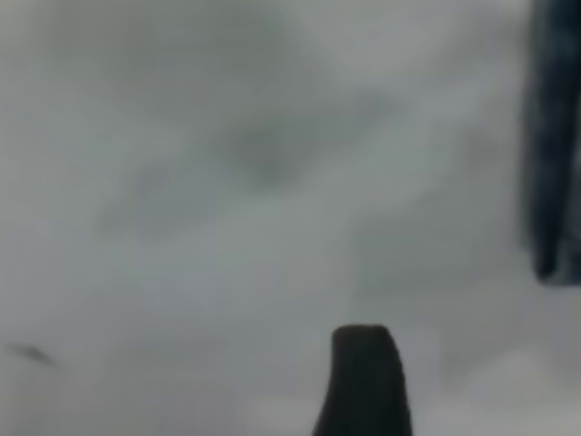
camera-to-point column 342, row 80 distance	212mm
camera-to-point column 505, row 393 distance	241mm
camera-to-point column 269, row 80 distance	211mm
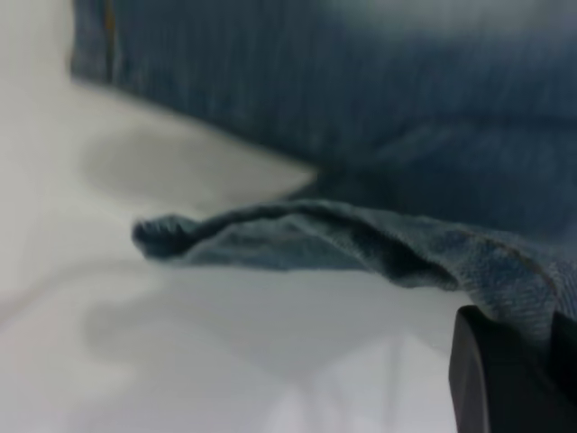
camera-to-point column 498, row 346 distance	107mm
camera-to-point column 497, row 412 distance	86mm
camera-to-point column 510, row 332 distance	112mm
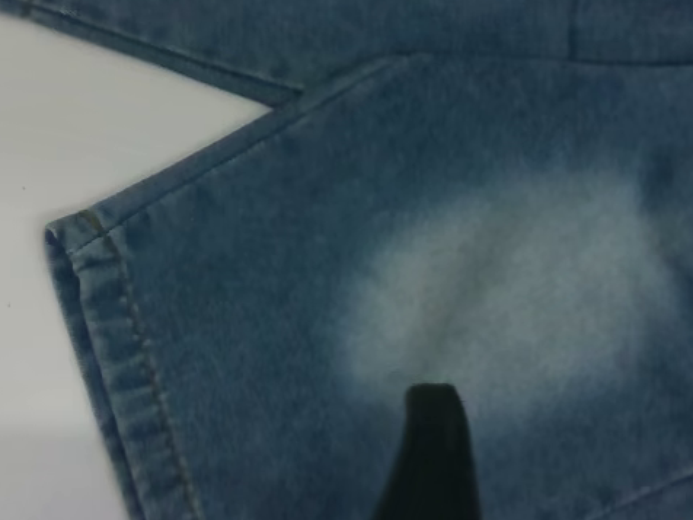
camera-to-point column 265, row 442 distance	267mm
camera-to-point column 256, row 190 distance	281mm
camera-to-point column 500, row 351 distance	286mm
